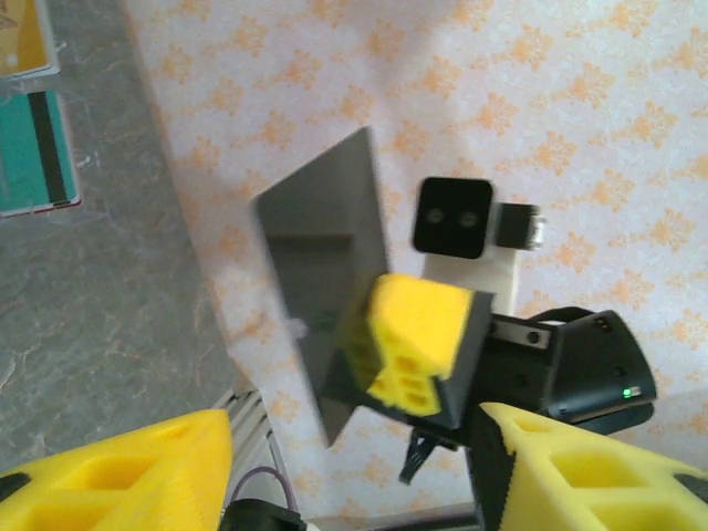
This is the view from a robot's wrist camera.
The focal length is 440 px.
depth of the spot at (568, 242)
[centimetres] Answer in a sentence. The spot at (568, 242) is at a depth of 60.9 cm.
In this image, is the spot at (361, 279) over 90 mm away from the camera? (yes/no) Yes
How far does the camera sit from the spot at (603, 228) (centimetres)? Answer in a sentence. The z-distance from the camera to the spot at (603, 228) is 59.7 cm.
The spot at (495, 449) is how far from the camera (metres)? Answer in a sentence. The range from the camera to the spot at (495, 449) is 0.076 m.
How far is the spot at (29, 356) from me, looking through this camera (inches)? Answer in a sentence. Relative to the camera, the spot at (29, 356) sits at a depth of 14.1 in.
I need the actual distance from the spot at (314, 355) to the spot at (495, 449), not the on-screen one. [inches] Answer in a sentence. Measured point to point, the spot at (314, 355) and the spot at (495, 449) are 2.4 in apart.
